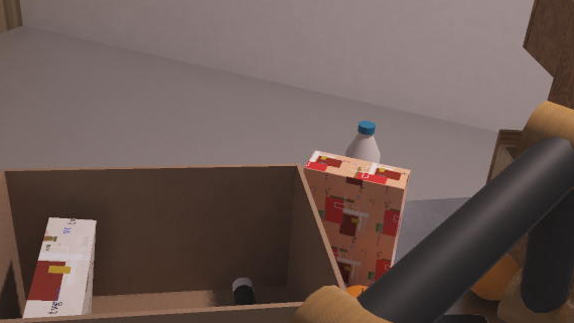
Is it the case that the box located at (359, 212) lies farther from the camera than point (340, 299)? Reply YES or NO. YES
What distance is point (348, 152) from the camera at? 116.5 cm
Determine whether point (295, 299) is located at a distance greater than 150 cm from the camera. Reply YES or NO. NO
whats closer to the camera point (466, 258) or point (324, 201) Point (466, 258)
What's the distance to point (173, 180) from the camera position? 91.3 cm
